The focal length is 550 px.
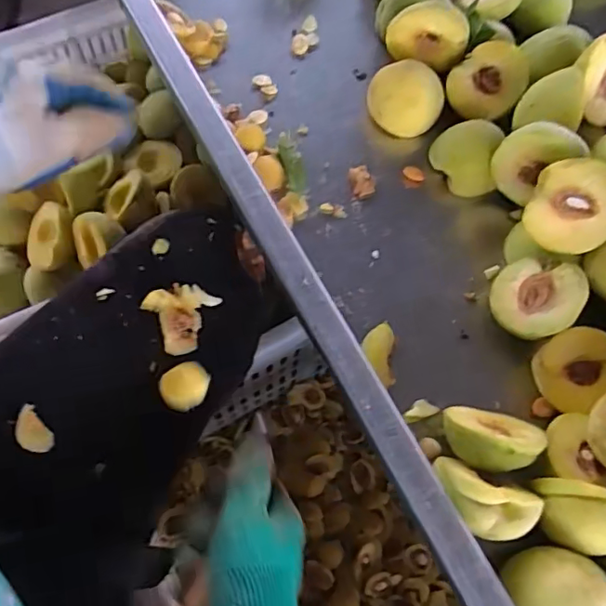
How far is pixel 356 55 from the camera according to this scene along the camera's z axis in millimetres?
474

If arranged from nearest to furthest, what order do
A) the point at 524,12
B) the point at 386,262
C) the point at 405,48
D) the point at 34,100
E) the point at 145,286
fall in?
the point at 34,100
the point at 145,286
the point at 386,262
the point at 405,48
the point at 524,12

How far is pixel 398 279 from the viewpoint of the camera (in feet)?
1.30

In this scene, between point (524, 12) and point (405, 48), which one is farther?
point (524, 12)

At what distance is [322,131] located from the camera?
440mm

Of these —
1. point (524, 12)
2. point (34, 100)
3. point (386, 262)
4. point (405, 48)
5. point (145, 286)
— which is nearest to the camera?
point (34, 100)

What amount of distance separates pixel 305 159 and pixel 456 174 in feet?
0.36

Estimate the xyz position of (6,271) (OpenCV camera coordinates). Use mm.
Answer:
(-282, -28, 504)

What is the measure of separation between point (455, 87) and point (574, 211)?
0.13 meters

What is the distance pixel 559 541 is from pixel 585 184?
0.21m

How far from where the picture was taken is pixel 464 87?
0.43 meters

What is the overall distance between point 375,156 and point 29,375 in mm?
299

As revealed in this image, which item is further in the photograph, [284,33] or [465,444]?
[284,33]

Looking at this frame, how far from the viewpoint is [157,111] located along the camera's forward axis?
529 mm

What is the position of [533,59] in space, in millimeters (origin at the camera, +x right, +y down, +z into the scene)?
(166, -175, 437)

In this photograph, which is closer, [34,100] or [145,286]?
[34,100]

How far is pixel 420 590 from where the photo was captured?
0.57 m

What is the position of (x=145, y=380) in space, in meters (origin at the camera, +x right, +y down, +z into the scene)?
(-0.117, 0.058, 0.393)

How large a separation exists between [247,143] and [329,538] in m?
0.42

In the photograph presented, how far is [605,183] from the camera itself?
358 millimetres

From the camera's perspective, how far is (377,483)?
633mm

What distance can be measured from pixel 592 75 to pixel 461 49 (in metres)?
0.09

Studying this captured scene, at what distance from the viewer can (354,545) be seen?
58.6 cm
